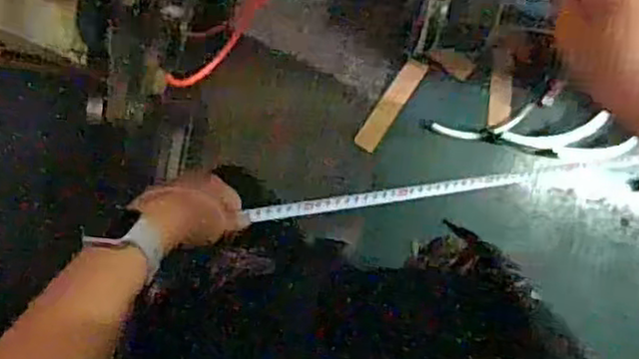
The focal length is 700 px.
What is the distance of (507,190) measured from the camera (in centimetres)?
139.5

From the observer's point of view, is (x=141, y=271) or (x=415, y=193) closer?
(x=141, y=271)

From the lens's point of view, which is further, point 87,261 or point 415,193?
point 415,193

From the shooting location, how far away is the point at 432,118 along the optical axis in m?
1.373

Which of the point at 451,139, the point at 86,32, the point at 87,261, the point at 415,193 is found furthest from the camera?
the point at 451,139

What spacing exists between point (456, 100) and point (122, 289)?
993 mm

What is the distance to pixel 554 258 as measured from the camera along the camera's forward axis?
140.7 centimetres

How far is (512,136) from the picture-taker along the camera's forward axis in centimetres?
136.2

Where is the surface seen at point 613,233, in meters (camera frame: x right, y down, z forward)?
(0.525, 0.099, 1.369)

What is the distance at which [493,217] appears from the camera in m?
1.415

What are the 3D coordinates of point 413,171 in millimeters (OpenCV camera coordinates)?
(177, -16, 1394)

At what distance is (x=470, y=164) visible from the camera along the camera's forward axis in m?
1.388

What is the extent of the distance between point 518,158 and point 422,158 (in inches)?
6.67

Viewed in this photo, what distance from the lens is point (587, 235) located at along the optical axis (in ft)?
4.536

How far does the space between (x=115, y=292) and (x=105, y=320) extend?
0.068ft

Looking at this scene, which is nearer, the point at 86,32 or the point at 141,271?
the point at 141,271

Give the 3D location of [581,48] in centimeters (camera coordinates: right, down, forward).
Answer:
(13.6, -6.9, 39.6)

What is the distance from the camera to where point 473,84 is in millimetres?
1354

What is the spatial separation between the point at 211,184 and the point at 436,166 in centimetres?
85.1

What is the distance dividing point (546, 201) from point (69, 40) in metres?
0.945

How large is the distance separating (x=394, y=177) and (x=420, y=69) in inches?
8.19

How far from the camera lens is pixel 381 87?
136.0cm

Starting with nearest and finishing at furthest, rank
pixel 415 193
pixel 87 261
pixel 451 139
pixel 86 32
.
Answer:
pixel 87 261 → pixel 415 193 → pixel 86 32 → pixel 451 139
